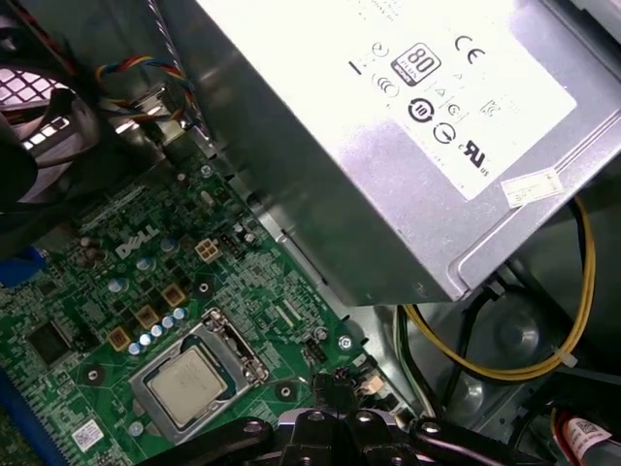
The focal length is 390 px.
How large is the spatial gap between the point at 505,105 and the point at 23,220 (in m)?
0.192

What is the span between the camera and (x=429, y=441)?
0.099 metres

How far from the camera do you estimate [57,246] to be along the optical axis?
20.9cm

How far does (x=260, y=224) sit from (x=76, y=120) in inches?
4.26

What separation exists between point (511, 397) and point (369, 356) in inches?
3.81

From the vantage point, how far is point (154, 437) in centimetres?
20.6

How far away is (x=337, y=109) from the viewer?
0.314 feet

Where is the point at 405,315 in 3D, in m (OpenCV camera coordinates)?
(0.054, 0.044, 0.219)

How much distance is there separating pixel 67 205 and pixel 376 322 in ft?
0.585

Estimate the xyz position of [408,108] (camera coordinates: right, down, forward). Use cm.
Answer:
(2.5, -3.3, 9.7)

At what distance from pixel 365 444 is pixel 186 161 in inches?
7.71

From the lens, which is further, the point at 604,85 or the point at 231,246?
the point at 231,246

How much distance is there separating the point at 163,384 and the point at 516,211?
193mm

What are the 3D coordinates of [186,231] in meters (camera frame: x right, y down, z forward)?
(-0.074, -0.004, 0.229)

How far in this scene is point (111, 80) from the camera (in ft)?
0.564

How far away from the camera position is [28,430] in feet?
0.639

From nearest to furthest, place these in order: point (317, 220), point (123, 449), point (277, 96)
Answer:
point (277, 96) < point (317, 220) < point (123, 449)

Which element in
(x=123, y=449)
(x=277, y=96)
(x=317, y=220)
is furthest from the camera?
(x=123, y=449)

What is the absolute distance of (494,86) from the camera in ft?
0.328

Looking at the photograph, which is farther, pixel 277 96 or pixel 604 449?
pixel 604 449

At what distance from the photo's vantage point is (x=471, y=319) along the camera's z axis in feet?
0.788

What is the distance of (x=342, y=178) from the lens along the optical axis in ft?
0.317
